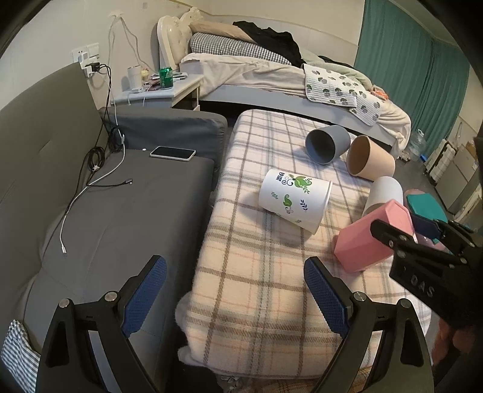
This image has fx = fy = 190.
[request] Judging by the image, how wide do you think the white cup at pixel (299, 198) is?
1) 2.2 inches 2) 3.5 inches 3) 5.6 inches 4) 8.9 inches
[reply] 1)
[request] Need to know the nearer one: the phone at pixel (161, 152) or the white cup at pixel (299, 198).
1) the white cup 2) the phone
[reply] 1)
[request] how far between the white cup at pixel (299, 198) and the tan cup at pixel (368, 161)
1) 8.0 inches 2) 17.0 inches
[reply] 1)
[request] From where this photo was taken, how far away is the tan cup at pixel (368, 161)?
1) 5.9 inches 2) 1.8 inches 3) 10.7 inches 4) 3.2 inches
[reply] 3)
